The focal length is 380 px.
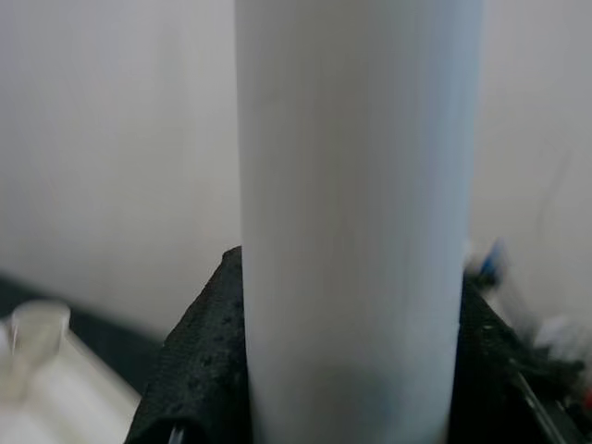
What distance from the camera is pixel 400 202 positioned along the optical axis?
59mm

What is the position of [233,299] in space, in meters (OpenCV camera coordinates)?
(-0.012, 0.014, 0.068)

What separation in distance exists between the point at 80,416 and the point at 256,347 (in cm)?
42.4

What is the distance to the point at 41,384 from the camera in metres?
0.398

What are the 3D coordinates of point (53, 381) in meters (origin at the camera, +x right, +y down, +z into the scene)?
(-0.267, 0.174, 0.406)

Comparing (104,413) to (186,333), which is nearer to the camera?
(186,333)

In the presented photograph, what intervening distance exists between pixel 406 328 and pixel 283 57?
4.6 centimetres

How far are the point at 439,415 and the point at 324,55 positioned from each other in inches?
2.37

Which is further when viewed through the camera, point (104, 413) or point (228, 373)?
point (104, 413)

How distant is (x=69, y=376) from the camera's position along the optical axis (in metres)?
0.418

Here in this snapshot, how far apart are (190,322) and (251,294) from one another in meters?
0.014

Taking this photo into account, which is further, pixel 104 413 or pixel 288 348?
pixel 104 413

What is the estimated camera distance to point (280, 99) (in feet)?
0.202

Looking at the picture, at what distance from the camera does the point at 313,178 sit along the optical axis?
0.197ft

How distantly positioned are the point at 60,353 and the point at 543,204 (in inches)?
23.59

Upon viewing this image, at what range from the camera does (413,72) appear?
59 mm

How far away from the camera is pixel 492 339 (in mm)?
63

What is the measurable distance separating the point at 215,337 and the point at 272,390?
12 mm

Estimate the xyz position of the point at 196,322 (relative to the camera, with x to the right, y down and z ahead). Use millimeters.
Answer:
(-18, 17, 65)

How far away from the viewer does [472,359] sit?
0.207 ft

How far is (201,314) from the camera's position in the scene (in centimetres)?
6.6
